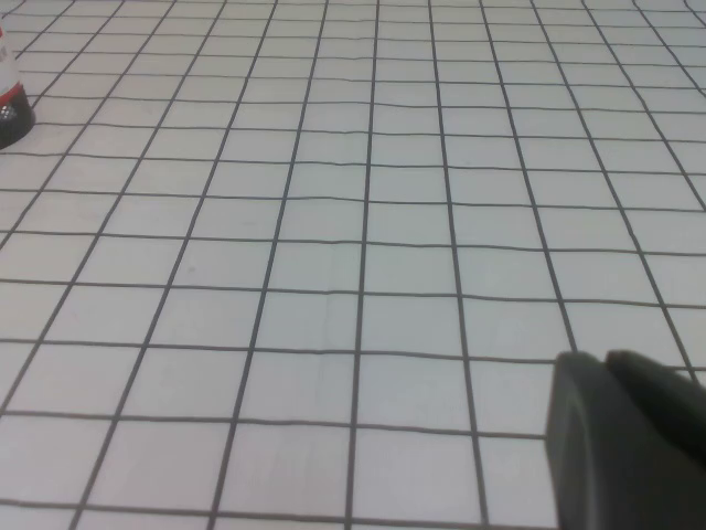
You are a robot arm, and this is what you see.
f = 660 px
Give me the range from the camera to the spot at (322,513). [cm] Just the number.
24.3
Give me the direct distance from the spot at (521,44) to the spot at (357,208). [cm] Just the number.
26.9
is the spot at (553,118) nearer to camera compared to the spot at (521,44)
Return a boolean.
True
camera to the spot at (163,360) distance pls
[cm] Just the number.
29.9
